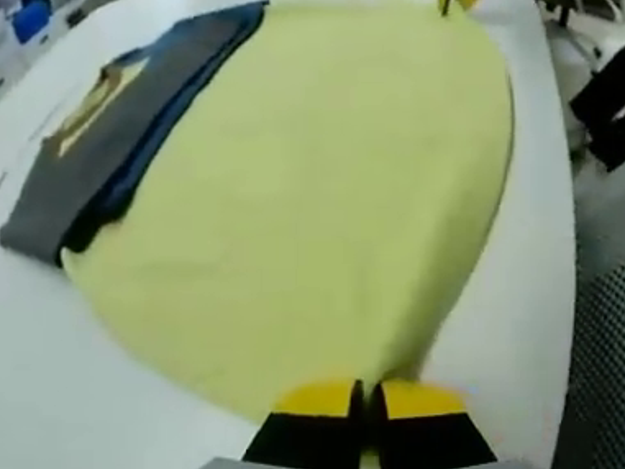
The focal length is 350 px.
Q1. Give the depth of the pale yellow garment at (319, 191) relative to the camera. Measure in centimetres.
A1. 17.3

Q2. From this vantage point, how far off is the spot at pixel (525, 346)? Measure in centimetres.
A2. 11.5

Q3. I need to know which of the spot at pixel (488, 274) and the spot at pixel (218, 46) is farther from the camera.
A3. spot at pixel (218, 46)

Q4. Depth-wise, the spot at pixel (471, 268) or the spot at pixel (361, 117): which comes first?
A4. spot at pixel (471, 268)

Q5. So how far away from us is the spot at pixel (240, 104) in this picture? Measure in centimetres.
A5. 23.1

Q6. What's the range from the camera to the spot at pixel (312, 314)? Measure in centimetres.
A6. 14.0

